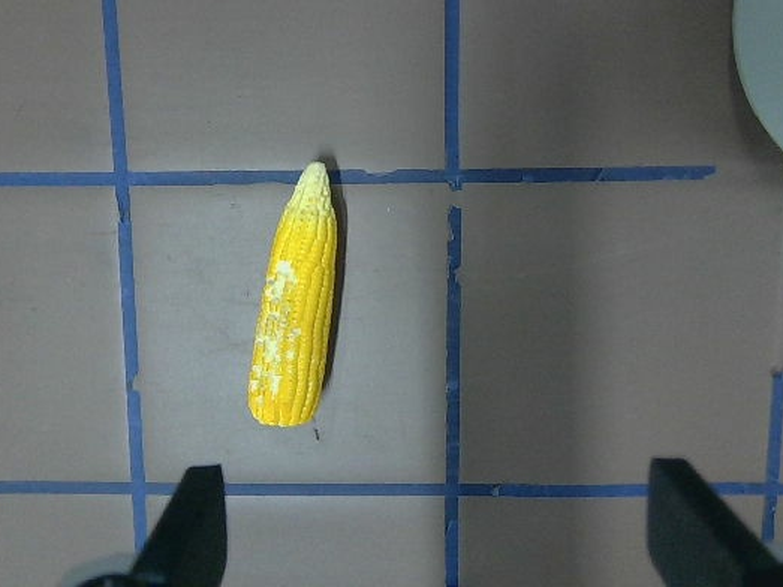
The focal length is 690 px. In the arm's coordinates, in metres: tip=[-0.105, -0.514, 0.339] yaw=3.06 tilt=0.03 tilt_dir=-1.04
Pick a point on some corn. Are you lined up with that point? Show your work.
Corn: pixel (295, 318)
Spot straight below the gripper: (405, 265)
Offset right in the picture ~ -0.075 m
Offset up in the picture ~ -0.027 m
Picture right, in the arm's axes = (cos(yaw), sin(yaw)) = (cos(3.06), sin(3.06)) = (-0.997, 0.082)
Picture up, in the arm's axes = (-sin(yaw), cos(yaw)) = (-0.082, -0.997)
Move = offset right * picture right + offset up * picture up = -0.075 * (-0.997, 0.082) + (-0.027) * (-0.082, -0.997) = (0.077, 0.021) m
Goal = tip + move = (-0.105, -0.514) + (0.077, 0.021) = (-0.028, -0.493) m
Distance to move = sqrt(0.077**2 + 0.021**2) = 0.080 m
Lined up (within 0.02 m)? 0.080 >= 0.02, so no
